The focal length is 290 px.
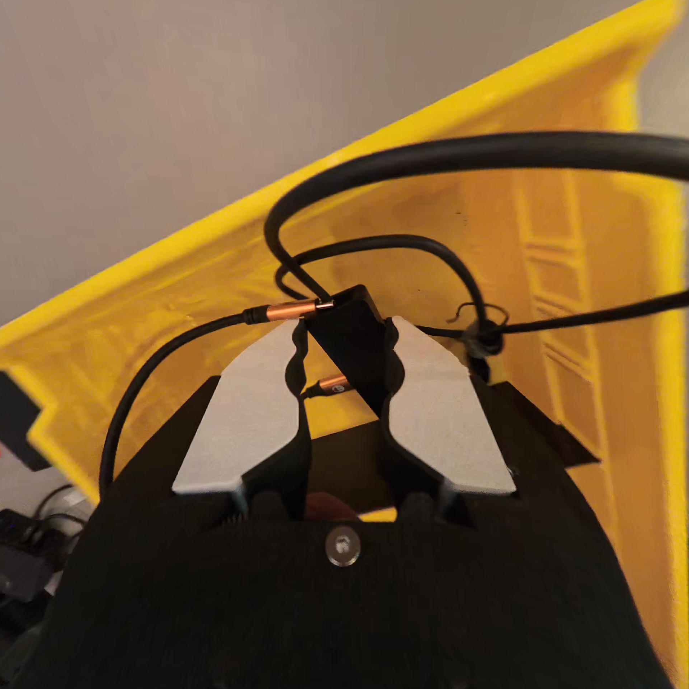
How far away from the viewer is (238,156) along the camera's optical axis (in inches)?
6.29

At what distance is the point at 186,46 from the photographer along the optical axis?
143 millimetres

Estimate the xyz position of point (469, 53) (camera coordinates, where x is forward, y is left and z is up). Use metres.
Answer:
(0.136, -0.059, 0.137)

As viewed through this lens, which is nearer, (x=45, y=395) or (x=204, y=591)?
(x=204, y=591)

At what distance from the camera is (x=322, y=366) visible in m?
0.202

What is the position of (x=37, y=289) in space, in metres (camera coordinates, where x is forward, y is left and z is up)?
(0.202, 0.214, 0.039)

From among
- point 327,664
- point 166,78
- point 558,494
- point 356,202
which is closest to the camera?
point 327,664

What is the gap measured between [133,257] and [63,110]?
6.20 inches

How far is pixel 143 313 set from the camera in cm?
16.0

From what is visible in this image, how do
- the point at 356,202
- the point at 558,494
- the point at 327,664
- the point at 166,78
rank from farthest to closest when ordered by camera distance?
the point at 166,78 > the point at 356,202 > the point at 558,494 > the point at 327,664

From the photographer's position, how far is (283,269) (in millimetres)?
119

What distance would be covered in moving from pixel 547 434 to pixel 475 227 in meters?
0.112

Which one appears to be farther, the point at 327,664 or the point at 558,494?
the point at 558,494

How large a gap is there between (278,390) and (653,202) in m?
0.105

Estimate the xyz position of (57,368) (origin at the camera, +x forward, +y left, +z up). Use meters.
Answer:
(0.122, 0.120, -0.010)

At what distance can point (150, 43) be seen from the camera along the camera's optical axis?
14.3 centimetres

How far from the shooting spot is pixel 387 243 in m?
0.103

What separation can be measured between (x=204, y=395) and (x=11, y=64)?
0.220 m

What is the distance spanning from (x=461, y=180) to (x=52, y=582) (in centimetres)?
58.3

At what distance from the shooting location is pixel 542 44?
13.2 centimetres

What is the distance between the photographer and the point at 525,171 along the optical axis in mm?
102

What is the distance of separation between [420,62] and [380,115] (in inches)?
1.05
